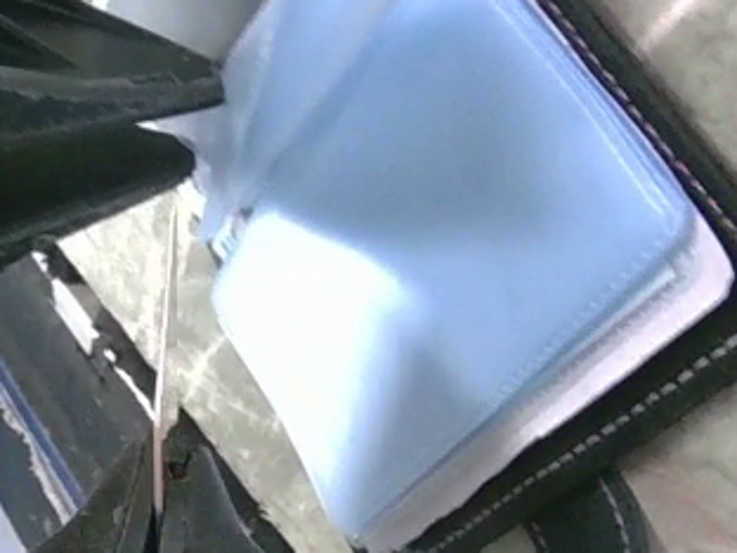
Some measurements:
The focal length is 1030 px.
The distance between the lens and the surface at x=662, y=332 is 5.4 inches.
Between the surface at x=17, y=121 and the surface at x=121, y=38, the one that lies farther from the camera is the surface at x=121, y=38.
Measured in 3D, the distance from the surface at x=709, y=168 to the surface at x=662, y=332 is 0.8 inches.
